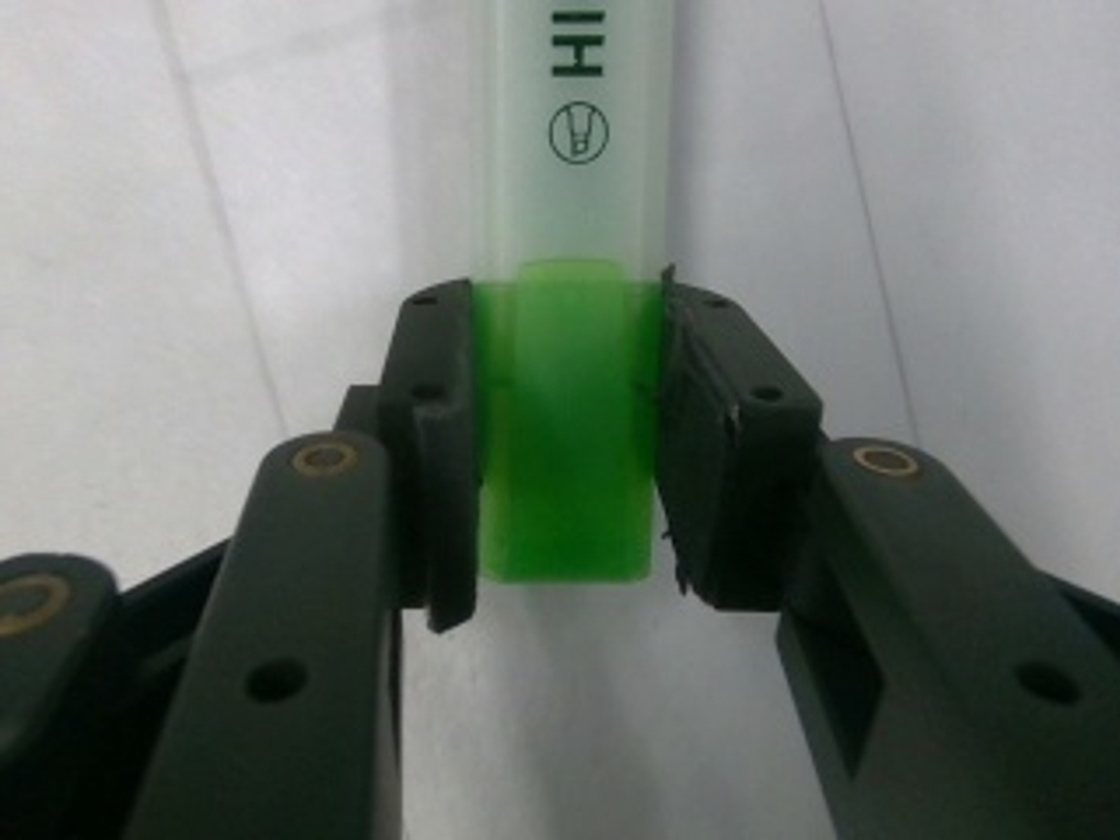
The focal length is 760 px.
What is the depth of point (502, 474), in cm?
9.2
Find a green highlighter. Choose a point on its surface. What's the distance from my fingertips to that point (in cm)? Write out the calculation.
Where the fingertips would meet: at (544, 387), depth ≈ 10.8 cm
Green highlighter: at (579, 54), depth ≈ 9.0 cm
Forward = object depth − fingertip depth = 9.0 − 10.8 = -1.8 cm
Right of the fingertips ≈ 0.3 cm
Down from the fingertips ≈ -3.9 cm
Total distance = √(forward² + right² + down²) = √((-1.8)² + 0.3² + (-3.9)²) = 4.3 cm
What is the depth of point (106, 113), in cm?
11.5
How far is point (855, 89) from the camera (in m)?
0.108
